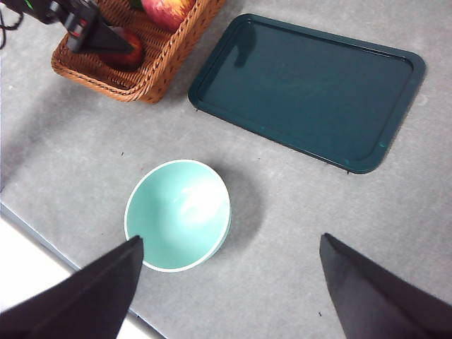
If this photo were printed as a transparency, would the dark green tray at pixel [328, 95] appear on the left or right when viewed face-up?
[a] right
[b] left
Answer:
[a] right
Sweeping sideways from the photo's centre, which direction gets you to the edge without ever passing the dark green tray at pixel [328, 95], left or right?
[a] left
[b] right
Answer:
[a] left
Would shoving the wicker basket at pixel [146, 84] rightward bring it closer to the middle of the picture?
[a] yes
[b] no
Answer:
[a] yes
